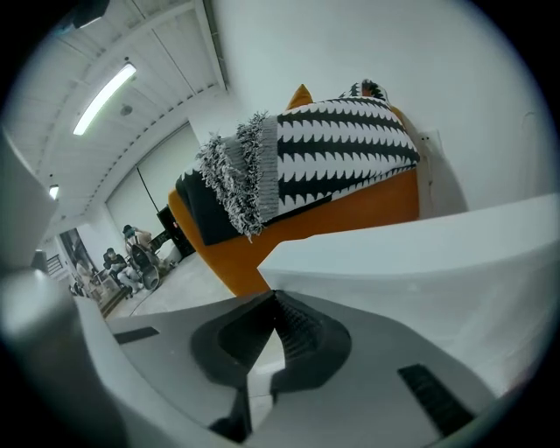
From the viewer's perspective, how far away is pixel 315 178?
0.638ft

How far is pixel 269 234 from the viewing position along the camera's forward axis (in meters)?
0.25

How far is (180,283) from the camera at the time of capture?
118.8cm

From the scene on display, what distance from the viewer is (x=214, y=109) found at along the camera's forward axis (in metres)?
1.95

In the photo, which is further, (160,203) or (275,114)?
(160,203)

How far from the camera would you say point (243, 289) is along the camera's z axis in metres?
0.30

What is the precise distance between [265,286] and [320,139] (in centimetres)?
32.8

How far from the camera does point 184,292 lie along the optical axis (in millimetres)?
964

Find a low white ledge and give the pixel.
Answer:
(420, 255)

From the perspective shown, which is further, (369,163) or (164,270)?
(164,270)

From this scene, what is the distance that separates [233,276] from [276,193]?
0.21m

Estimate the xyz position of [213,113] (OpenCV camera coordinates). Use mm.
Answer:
(-1259, -2171, 1968)

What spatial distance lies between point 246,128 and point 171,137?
3.38 meters

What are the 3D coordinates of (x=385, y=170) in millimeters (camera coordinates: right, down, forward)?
(202, -103, 199)

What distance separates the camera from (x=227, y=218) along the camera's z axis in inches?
8.50

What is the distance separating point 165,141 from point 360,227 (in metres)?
3.65

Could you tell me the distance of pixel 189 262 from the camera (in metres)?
1.74

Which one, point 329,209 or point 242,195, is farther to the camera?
point 329,209
